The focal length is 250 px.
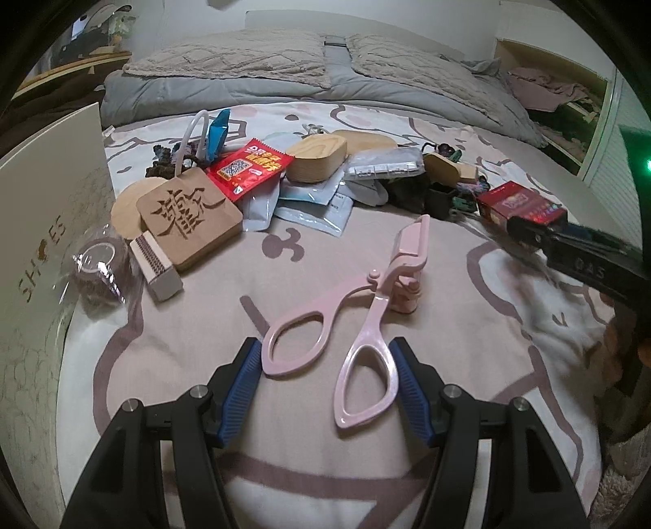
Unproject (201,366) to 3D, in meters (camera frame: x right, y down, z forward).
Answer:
(-0.061, 0.044, 0.110)

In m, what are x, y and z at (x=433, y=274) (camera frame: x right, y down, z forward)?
(0.077, -0.004, 0.163)

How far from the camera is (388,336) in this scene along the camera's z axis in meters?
0.129

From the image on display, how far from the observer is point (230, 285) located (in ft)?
0.481

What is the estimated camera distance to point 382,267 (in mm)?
165

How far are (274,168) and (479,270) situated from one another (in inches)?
7.28

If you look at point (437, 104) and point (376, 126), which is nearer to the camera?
point (376, 126)

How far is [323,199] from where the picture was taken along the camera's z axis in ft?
0.660

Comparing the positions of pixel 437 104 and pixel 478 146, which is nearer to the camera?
pixel 478 146

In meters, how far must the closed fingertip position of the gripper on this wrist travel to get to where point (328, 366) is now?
0.016

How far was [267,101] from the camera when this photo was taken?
0.583 meters

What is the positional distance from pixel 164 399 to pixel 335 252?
0.458 ft

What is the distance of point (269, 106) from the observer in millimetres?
387

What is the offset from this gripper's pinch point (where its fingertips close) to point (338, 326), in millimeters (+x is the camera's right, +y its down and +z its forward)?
(8, -10, 1)

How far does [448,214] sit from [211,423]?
0.812ft

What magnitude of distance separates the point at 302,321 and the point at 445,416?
8.7 cm

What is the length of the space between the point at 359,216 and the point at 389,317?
104 millimetres

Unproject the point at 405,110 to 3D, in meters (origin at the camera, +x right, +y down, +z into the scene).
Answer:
(0.284, -0.583, 0.688)

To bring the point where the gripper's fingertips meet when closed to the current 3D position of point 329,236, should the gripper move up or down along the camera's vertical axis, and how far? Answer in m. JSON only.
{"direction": "up", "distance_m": 0.067}

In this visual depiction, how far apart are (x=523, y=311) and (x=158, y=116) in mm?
910

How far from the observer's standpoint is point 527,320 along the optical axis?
0.139 m

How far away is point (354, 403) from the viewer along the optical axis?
0.104 meters

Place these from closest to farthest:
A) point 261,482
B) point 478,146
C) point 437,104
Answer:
point 261,482
point 478,146
point 437,104

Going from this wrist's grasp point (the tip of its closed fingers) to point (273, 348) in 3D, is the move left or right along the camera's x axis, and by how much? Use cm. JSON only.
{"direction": "left", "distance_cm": 2.5}

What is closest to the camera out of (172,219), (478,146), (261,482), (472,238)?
(261,482)

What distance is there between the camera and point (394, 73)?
2.093 ft

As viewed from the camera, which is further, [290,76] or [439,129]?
[290,76]
